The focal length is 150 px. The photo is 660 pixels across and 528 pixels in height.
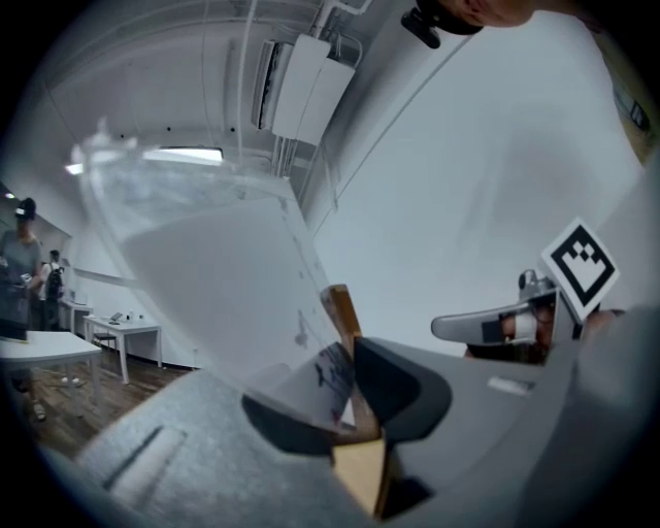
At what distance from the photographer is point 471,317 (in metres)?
0.112

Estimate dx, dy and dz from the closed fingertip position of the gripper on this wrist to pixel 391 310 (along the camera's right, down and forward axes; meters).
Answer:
(0.237, 0.165, 0.538)

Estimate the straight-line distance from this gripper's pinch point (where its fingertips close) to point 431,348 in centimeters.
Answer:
51.2

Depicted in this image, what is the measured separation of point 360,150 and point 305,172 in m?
1.460

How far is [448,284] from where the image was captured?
0.421 m

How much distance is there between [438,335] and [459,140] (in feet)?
1.990

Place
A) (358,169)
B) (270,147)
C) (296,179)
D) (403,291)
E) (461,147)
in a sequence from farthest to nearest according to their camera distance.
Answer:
(296,179), (270,147), (358,169), (403,291), (461,147)

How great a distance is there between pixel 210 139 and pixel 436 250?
273.5 cm

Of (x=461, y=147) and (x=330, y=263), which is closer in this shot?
(x=461, y=147)

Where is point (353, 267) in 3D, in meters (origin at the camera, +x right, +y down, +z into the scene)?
(0.113, 0.040, 1.000)

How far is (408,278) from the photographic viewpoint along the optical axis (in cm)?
57.6

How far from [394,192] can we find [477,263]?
0.485m

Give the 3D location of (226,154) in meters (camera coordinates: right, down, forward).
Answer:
(-1.504, -1.478, 1.630)

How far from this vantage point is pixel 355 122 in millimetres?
1164

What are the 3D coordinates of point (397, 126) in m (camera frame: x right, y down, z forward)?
(0.321, -0.705, 0.628)

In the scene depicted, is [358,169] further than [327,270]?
No

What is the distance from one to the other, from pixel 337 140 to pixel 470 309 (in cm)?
198.4

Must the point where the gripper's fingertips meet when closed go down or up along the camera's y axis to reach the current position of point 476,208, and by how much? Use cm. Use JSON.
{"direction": "up", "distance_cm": 20.2}

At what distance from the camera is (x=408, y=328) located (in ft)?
1.788

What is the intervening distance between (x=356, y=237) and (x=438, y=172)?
0.609 metres

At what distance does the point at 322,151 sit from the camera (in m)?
1.557

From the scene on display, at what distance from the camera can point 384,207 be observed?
0.746 m

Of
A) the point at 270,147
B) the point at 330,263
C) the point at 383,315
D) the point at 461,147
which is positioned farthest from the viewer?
the point at 270,147

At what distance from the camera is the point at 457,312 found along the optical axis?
38.0cm

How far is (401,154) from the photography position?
0.622 m

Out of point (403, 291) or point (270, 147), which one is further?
point (270, 147)

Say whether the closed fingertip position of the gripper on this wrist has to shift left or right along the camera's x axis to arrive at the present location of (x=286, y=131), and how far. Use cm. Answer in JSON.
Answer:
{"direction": "left", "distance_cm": 49.5}
